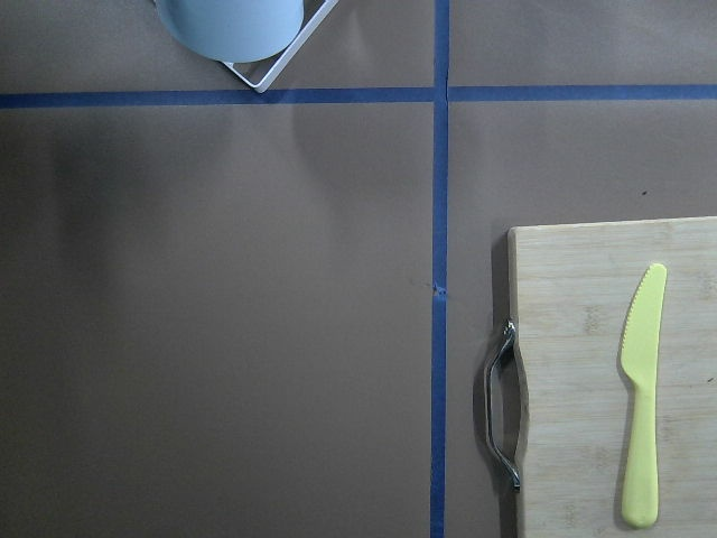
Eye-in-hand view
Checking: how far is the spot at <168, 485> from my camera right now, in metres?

about 0.371 m

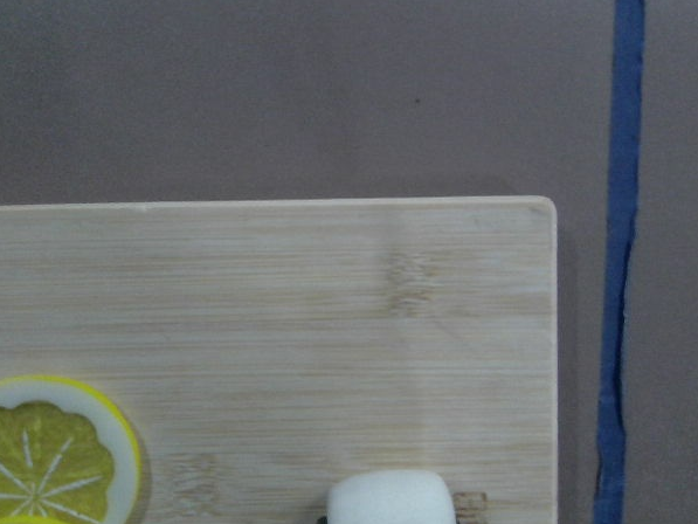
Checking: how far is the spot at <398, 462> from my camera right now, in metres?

about 0.158 m

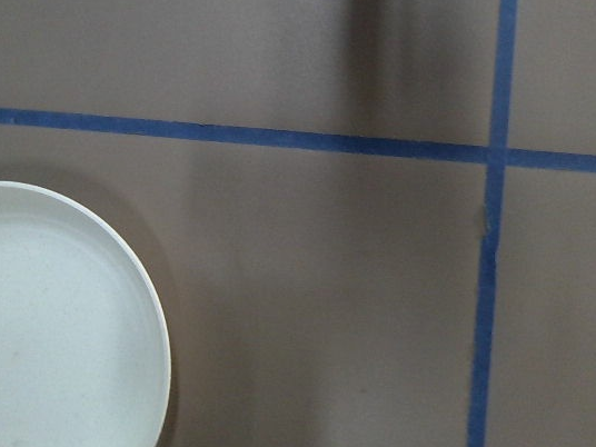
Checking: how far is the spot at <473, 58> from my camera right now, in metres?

about 0.295 m

